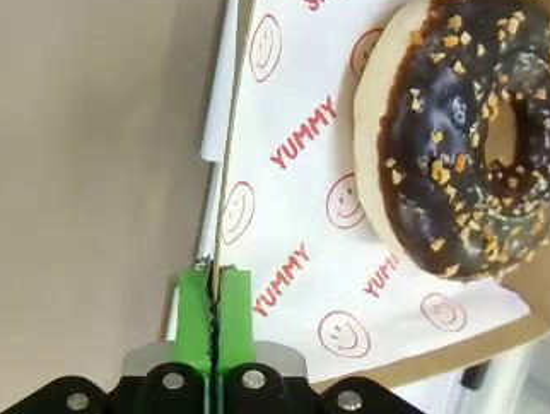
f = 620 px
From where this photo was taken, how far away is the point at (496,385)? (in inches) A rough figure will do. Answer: The depth is 15 in.
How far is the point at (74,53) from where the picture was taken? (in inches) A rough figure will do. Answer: 16 in.
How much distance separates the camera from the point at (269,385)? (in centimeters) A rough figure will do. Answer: 11 cm.
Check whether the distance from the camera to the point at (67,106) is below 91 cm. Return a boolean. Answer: True
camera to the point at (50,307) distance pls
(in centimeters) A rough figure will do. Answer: I'd estimate 44 cm.
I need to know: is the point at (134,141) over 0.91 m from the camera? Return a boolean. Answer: False
